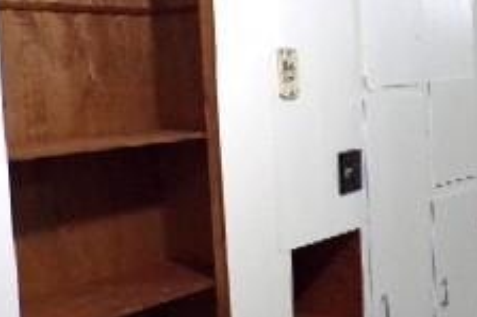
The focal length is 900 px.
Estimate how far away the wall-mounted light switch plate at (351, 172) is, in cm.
279.9
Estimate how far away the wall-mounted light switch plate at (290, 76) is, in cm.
251.4
